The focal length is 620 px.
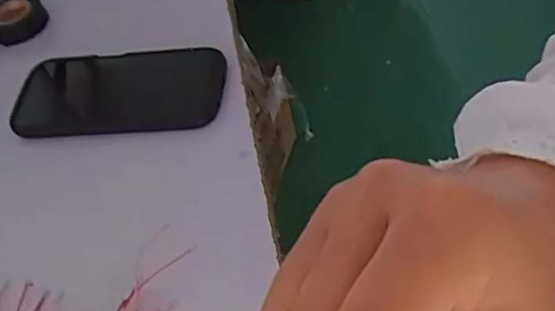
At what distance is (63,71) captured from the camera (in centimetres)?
53.5

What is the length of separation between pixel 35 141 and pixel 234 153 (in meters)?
0.168

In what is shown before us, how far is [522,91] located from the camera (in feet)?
0.921

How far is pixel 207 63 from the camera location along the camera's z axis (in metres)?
0.515

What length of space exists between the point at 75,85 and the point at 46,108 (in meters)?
0.030

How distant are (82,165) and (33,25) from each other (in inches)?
8.11

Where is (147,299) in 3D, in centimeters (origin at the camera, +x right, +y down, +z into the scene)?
(-8.1, 9.1, 39.3)

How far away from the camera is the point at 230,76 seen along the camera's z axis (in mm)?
506

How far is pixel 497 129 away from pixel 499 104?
0.012 meters

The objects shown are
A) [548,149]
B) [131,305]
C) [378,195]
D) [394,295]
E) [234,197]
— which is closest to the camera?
[394,295]

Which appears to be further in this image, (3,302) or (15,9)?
(15,9)

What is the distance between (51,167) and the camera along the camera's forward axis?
48.5cm

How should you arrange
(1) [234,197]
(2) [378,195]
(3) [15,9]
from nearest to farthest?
1. (2) [378,195]
2. (1) [234,197]
3. (3) [15,9]

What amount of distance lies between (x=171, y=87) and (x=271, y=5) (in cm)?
182.2

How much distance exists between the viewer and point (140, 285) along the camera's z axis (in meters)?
0.399

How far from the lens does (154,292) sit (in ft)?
1.299

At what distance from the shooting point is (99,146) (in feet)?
1.616

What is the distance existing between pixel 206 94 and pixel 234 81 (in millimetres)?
28

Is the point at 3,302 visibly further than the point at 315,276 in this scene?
Yes

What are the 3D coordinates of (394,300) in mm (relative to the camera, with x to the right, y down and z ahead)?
(27, 33, 140)

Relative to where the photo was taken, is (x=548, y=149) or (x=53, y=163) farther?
(x=53, y=163)

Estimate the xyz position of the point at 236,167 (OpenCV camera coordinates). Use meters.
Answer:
(-0.030, 0.009, 0.461)

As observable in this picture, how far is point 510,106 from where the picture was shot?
0.923ft
